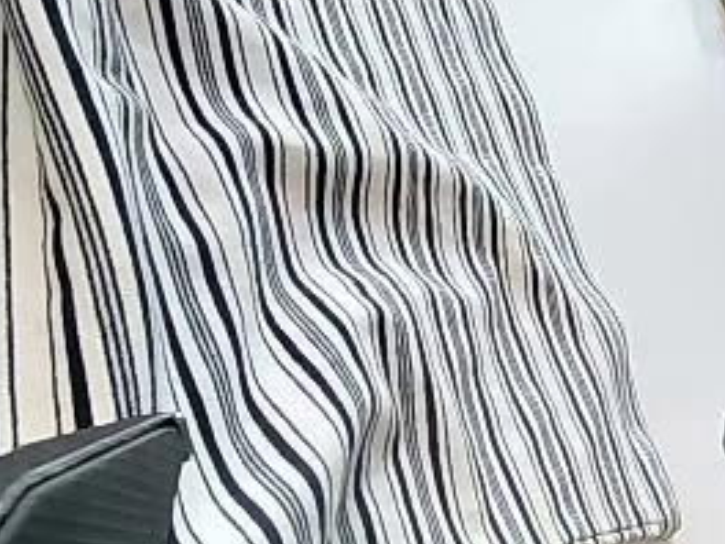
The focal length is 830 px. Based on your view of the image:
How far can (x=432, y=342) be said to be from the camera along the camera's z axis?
0.269 metres

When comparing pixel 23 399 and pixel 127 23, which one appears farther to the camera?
pixel 127 23

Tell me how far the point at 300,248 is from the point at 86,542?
0.166 metres

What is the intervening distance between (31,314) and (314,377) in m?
0.068

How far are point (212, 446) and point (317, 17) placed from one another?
0.168 meters

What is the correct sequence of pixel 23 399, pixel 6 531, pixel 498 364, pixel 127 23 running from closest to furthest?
pixel 6 531
pixel 23 399
pixel 127 23
pixel 498 364

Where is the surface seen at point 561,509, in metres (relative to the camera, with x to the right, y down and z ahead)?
(0.071, 0.085, 0.284)

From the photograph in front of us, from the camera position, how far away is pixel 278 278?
0.752 ft

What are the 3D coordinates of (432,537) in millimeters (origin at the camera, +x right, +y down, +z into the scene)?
(20, 76, 232)

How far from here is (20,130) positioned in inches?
7.81

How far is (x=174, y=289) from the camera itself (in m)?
0.201

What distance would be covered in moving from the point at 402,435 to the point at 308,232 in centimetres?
6.5

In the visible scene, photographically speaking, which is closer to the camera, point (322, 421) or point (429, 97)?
point (322, 421)

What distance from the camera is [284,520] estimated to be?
0.186 meters

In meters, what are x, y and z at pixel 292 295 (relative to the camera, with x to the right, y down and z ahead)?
(-0.019, 0.007, 0.230)

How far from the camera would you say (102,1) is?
8.95 inches

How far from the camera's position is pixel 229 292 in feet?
0.698

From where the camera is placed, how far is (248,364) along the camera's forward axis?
0.677ft

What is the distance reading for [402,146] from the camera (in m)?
0.303

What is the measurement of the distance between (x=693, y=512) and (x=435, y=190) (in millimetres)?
198

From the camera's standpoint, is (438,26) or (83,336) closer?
(83,336)

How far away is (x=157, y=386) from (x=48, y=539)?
0.379ft

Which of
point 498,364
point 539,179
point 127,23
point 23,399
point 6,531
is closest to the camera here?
point 6,531
